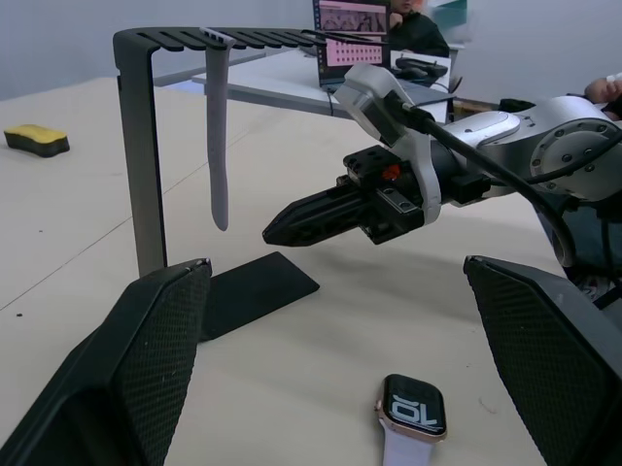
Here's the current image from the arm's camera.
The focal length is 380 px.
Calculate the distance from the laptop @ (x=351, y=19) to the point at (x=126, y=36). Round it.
around 101 cm
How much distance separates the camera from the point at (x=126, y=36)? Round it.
around 15 cm
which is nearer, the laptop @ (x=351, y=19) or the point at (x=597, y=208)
the point at (x=597, y=208)
